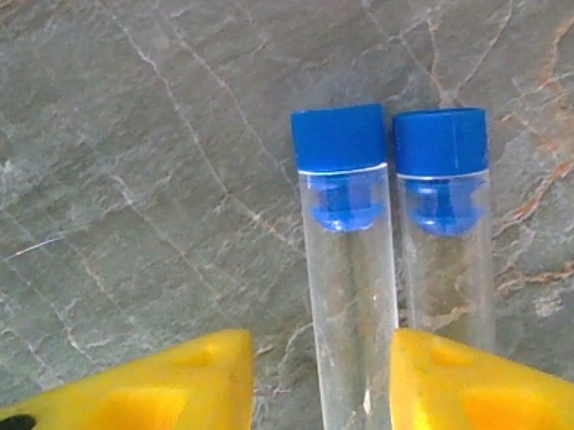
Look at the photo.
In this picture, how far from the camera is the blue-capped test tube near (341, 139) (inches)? Somewhere near 4 in.
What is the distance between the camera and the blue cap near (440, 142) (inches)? 4 in from the camera.
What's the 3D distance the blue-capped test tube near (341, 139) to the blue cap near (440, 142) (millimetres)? Somewhere around 16 mm.
